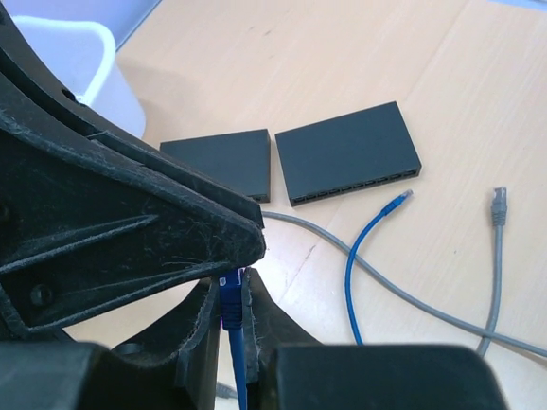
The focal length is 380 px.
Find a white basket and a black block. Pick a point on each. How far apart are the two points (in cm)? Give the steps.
White basket: pixel (77, 51), depth ≈ 53.9 cm
Black block: pixel (352, 151), depth ≈ 45.5 cm
Gap across the image ≈ 41.0 cm
Depth gap = 53.9 − 45.5 = 8.4 cm
Straight-line distance = √(gap across the image² + depth gap²) = √(41.0² + 8.4²) = 41.9 cm
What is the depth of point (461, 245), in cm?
40.6
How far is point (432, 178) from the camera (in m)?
0.442
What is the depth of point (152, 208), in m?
0.114
